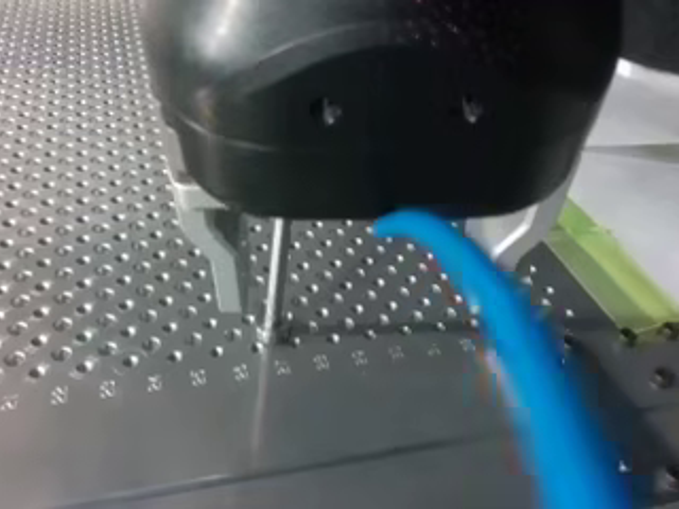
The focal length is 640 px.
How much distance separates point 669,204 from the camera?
49.6 centimetres

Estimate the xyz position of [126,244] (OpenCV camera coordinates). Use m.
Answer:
(-0.122, -0.005, 0.364)

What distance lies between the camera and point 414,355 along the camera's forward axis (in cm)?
32.7

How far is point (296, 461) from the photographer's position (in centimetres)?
26.6

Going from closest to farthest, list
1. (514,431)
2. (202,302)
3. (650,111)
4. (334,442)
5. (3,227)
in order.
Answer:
(334,442), (514,431), (202,302), (3,227), (650,111)

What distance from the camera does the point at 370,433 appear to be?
0.283m

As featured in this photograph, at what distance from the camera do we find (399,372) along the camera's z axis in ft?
1.034

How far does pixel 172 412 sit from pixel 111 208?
164 millimetres

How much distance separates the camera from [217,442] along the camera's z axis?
26.7cm

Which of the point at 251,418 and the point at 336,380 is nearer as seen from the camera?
the point at 251,418

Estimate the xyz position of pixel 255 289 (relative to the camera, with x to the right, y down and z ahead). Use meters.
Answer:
(-0.046, 0.019, 0.349)

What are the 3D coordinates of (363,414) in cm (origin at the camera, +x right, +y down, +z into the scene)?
(1.1, 7.3, 29.1)

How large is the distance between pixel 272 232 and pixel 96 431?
17.0 cm

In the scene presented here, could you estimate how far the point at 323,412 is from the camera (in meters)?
0.289

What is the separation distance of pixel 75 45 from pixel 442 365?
18.31 inches

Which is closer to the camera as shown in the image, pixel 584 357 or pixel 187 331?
pixel 187 331

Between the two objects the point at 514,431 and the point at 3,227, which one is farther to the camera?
the point at 3,227

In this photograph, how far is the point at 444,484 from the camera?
0.268 meters

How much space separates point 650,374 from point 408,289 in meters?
0.131

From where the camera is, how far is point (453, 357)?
1.082ft

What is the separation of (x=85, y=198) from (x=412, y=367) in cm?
22.7

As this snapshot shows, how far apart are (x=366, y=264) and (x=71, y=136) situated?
9.24 inches

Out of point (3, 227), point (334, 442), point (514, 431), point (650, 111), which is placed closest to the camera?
point (334, 442)
